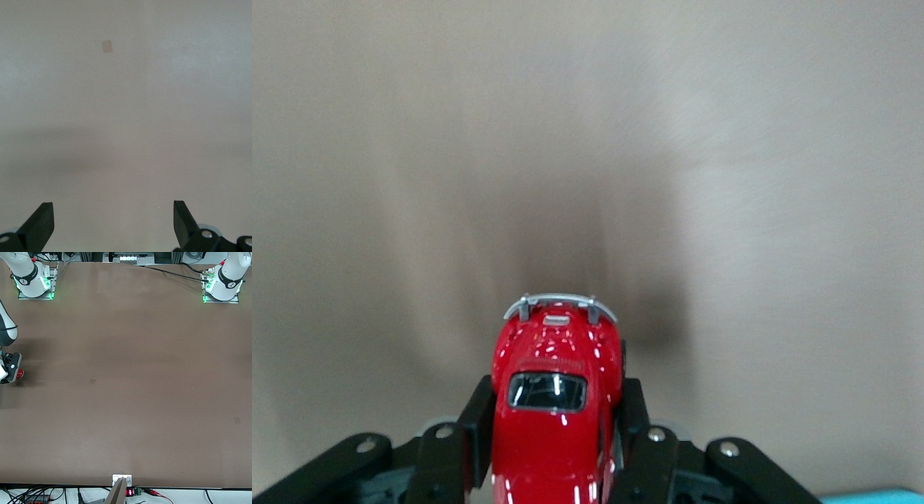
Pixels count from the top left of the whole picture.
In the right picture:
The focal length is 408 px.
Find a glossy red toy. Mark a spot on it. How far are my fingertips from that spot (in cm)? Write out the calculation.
Where the fingertips would meet: pixel (563, 401), depth ≈ 16.4 cm
Glossy red toy: pixel (554, 403), depth ≈ 12.0 cm
Ahead = object depth - fingertip depth = 12.0 - 16.4 = -4.4 cm
Right of the fingertips ≈ 0.0 cm
Down from the fingertips ≈ -1.5 cm
Total distance = √(ahead² + right² + down²) = √((-4.4)² + 0.0² + (-1.5)²) = 4.6 cm
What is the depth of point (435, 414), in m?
0.22
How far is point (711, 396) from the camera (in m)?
0.20
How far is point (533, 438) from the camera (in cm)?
11.9
